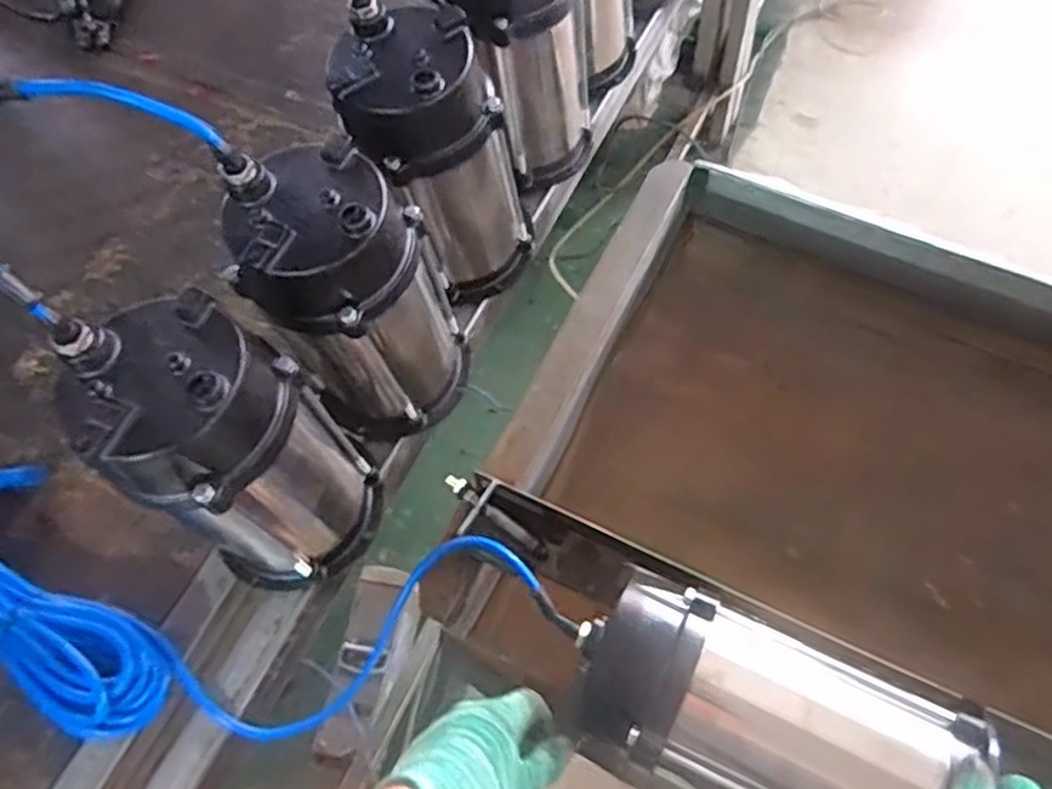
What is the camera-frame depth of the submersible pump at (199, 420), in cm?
54.5
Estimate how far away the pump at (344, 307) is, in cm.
60.3
